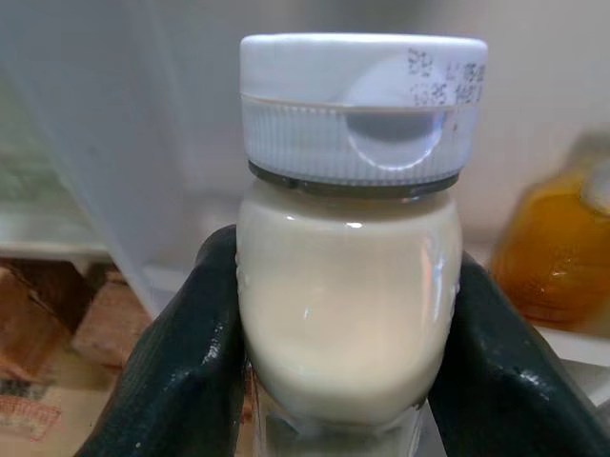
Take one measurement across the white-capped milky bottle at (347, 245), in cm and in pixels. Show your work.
Physical span ≈ 3.8 cm
Edge pixels: (237, 243), (460, 248)
Span in the image = √((460 − 237)² + (248 − 243)²) = 223 px
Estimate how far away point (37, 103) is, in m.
0.186
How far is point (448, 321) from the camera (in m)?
0.064
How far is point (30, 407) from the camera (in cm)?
61.7
